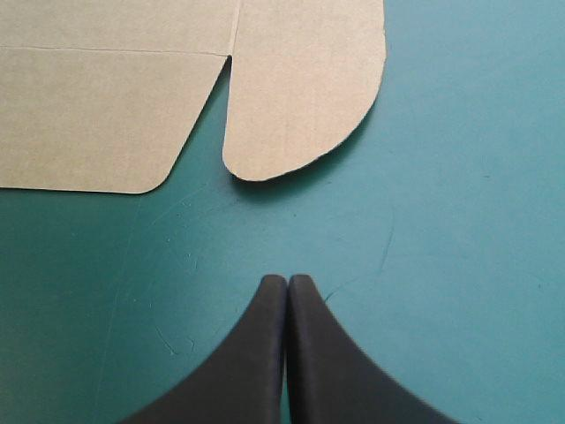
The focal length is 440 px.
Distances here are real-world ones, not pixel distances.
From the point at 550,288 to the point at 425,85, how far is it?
13.0 cm

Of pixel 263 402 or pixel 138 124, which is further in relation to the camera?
pixel 138 124

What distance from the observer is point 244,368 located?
74 millimetres

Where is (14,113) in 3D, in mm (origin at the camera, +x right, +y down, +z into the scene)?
(-157, -46, 258)

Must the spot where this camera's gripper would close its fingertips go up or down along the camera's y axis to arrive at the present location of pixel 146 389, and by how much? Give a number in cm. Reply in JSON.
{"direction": "down", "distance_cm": 5.8}

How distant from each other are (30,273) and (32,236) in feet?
0.065

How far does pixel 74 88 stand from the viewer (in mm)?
263

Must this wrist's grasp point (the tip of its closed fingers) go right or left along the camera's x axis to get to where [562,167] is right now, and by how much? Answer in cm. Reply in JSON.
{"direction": "right", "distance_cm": 15.2}

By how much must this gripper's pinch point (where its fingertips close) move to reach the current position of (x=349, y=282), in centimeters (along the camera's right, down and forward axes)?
(3.2, 1.3, 9.4)

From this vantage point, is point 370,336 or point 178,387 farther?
point 370,336

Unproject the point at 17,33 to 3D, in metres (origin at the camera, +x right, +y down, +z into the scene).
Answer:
(-0.170, -0.102, 0.282)

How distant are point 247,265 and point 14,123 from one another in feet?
0.531

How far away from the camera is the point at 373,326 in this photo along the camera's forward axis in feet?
0.687

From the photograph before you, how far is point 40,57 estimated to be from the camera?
274mm

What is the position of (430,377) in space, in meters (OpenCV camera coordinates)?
(0.067, 0.084, 0.199)

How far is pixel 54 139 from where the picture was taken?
0.250 m

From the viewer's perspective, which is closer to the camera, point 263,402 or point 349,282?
point 263,402

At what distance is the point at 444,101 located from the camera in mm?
259

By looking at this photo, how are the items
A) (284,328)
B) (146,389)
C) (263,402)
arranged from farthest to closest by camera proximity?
(146,389) > (284,328) > (263,402)

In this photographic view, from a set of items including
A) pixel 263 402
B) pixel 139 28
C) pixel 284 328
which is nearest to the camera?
pixel 263 402

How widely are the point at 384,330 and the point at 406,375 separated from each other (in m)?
0.021

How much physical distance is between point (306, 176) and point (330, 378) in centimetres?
17.1

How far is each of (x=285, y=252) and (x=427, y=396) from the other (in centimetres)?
9.0

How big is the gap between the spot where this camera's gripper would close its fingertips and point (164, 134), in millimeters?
157

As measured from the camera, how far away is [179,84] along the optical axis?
26.1cm

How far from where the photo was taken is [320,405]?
0.064 m

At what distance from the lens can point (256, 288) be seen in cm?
21.5
